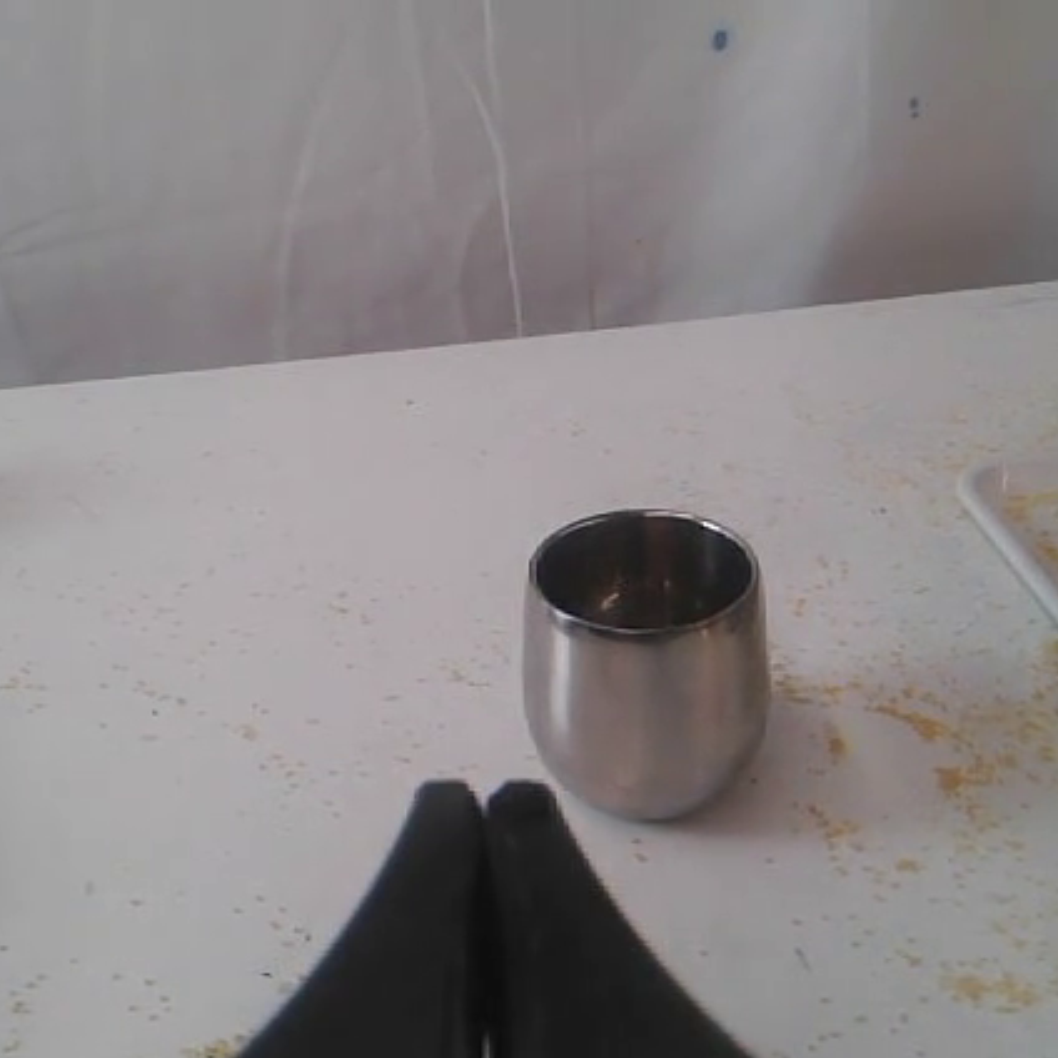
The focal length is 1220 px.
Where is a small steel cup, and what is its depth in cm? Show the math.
Pixel: (645, 600)
Opposite edges: (647, 512), (647, 819)
Size in the image = 819 - 512 = 307 px
True size: about 9.3 cm
Depth = focal length * true size / size in the image = 1220 * 9.3 / 307 = 37.0 cm
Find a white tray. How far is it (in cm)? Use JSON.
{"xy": [1036, 510], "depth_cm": 51.2}
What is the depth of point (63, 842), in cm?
38.1
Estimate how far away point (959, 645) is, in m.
0.436
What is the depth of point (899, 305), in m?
0.731
